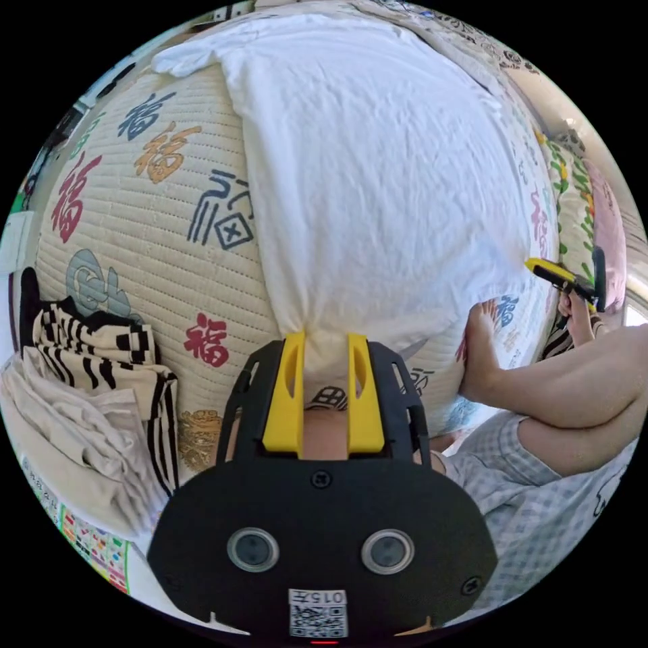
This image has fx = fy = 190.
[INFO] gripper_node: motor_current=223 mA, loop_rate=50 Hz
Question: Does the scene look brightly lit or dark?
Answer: brightly lit

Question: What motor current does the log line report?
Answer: 223 mA

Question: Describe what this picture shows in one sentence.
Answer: A fisheye view from a black gripper with yellow jaws shows a white garment spread on a patterned bedspread, with a person sitting beside it and other clothes piled at the left.

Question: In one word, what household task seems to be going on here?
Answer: folding

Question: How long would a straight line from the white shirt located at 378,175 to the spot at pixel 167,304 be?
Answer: about 25.6 centimetres

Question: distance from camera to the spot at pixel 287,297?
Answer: about 17.5 centimetres

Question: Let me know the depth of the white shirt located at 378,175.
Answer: about 15.8 centimetres

